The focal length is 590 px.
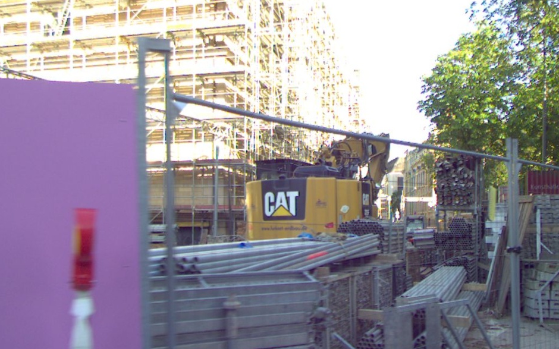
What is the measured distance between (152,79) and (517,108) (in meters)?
31.0

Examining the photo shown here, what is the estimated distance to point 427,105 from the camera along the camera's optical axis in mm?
32042

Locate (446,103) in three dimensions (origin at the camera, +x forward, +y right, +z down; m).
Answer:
(30.75, 8.67, -3.53)

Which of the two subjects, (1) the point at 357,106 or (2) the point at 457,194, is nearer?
(2) the point at 457,194

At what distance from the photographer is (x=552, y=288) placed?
8.84 metres

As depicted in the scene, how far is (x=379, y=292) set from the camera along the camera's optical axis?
7171 mm

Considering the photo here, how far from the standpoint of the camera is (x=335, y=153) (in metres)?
15.5

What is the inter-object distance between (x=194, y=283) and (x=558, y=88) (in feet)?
99.1

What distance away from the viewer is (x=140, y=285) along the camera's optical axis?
3.57 m

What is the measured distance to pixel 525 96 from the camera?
2819cm

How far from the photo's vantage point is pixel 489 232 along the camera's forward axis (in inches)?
466

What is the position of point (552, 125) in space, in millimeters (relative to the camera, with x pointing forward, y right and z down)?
(27426, 12704, -2189)

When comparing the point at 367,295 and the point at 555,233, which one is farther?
the point at 555,233

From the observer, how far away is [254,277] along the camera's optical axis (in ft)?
12.7

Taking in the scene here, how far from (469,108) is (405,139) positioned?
92.5 ft

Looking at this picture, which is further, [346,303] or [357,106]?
[357,106]

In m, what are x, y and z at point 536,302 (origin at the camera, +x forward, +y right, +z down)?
(8.89, 3.95, 1.90)

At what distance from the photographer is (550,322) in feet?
27.4

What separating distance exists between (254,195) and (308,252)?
8.06 metres

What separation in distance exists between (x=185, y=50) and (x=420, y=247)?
443 inches

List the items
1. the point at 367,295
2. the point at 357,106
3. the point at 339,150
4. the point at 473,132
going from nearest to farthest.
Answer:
the point at 367,295, the point at 339,150, the point at 473,132, the point at 357,106

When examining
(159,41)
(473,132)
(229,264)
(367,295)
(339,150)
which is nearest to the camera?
(159,41)

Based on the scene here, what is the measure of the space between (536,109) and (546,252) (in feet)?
65.7
